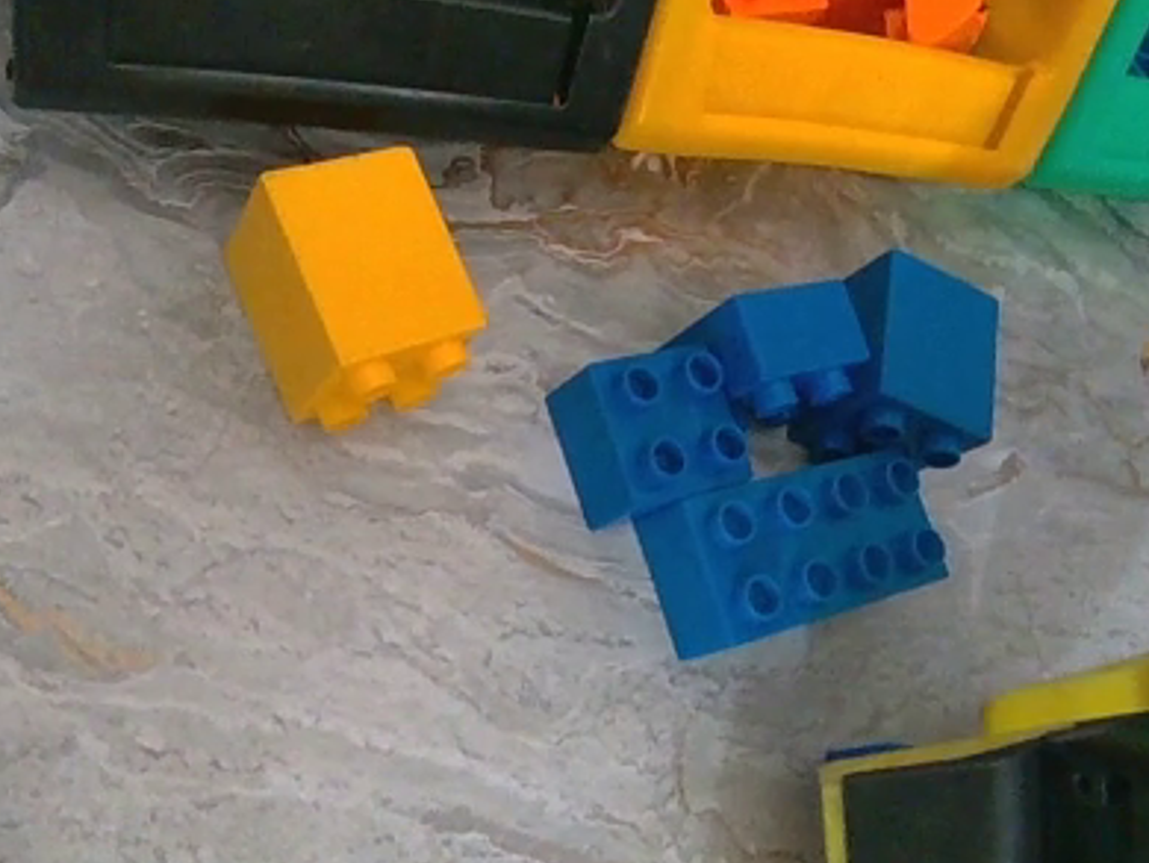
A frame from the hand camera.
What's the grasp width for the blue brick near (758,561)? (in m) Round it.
Best guess: 0.03 m.
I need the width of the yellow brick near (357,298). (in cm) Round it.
About 4 cm.
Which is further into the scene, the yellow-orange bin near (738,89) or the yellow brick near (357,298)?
My answer is the yellow-orange bin.
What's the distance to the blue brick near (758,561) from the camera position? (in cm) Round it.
Roughly 24 cm from the viewpoint.
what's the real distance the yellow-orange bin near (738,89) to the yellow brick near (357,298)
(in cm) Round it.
approx 10 cm
